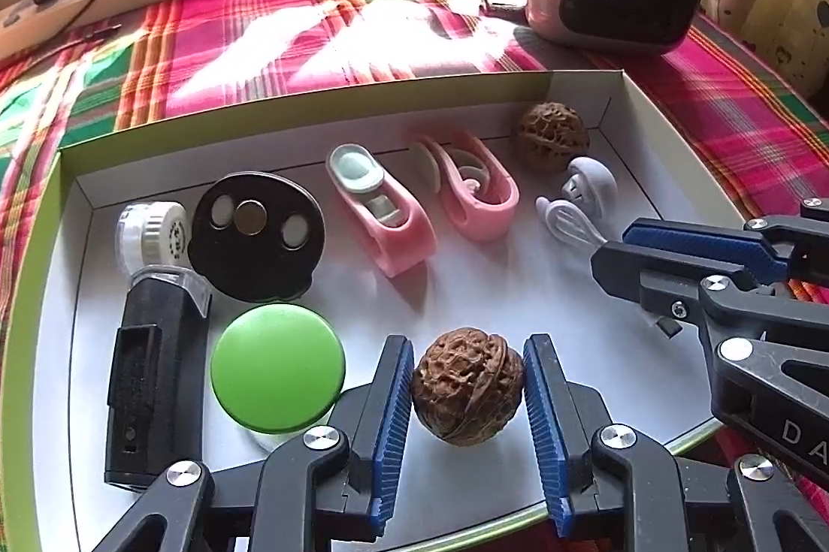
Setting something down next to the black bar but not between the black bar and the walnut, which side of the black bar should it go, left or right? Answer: Left.
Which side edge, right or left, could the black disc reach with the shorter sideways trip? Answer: Left.
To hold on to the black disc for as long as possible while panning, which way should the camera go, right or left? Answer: Left.
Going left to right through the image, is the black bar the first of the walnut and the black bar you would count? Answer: Yes.
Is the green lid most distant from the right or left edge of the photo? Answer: Right.
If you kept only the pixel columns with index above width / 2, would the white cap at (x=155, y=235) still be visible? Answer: No.
